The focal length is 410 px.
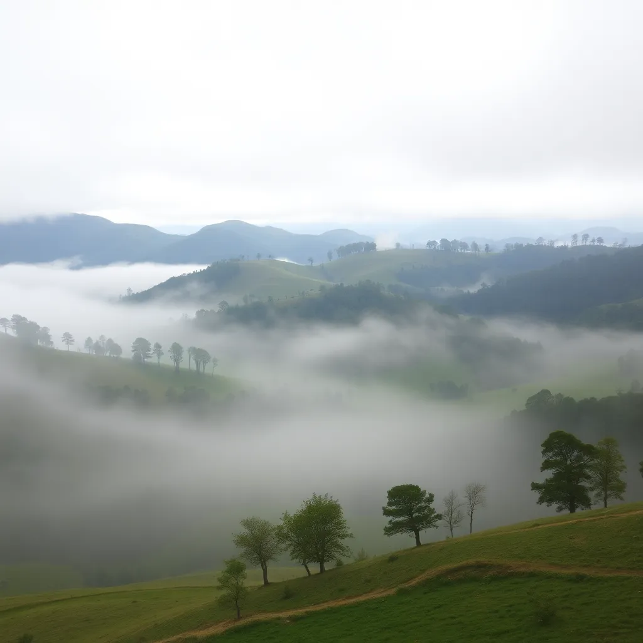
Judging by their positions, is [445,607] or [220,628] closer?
[445,607]

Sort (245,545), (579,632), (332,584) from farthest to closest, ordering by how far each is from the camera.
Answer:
1. (245,545)
2. (332,584)
3. (579,632)

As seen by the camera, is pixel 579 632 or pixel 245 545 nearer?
pixel 579 632

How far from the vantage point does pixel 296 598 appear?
45.6m

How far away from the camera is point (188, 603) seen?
193ft

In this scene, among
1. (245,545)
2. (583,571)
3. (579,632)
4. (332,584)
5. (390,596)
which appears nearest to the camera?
(579,632)

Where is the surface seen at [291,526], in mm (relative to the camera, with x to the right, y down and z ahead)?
(-3965, 26695, 53031)

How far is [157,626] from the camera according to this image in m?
48.5

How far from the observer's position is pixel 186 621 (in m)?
48.0

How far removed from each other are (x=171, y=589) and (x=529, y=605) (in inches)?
2443

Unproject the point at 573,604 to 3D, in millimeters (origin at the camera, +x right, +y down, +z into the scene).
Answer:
(17226, 19329, 27828)

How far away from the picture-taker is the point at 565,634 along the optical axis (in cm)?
2478

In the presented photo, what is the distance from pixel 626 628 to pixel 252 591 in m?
43.3

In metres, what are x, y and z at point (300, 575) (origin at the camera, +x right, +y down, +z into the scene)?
(-3.75, 45.29, 72.62)

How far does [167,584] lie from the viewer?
79250 mm

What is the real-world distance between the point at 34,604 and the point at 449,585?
6808 centimetres

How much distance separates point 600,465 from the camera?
197 feet

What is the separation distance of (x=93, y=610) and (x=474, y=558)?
55.9m

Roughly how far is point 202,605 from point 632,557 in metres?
50.2

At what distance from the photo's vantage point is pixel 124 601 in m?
63.3

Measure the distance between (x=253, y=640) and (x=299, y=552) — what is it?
616 inches

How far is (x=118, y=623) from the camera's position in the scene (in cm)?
5525

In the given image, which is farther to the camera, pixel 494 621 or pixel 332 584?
pixel 332 584
